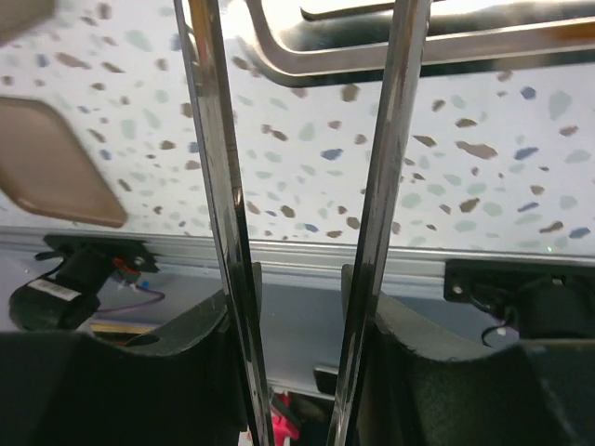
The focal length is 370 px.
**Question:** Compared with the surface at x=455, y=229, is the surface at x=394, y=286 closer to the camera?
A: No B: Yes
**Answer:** A

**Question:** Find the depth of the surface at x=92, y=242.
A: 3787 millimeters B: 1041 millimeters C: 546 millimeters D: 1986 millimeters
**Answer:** C

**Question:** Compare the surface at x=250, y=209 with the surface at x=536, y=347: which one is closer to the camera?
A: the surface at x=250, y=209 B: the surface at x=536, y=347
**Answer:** B

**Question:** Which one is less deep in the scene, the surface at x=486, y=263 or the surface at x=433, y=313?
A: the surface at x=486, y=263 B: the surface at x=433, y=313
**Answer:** A

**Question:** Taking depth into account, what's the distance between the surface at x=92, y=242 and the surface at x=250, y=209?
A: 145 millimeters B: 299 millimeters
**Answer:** B

